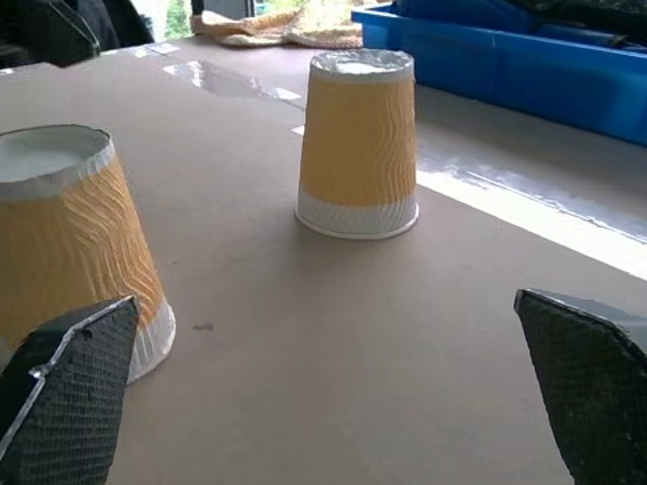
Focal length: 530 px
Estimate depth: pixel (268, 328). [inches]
8.5 in
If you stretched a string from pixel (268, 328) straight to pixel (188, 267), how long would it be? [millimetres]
64 mm
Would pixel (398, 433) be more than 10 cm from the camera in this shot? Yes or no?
yes
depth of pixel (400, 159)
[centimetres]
27.0 cm
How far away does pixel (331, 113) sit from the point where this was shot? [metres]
0.267 m
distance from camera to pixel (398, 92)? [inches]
10.1 in
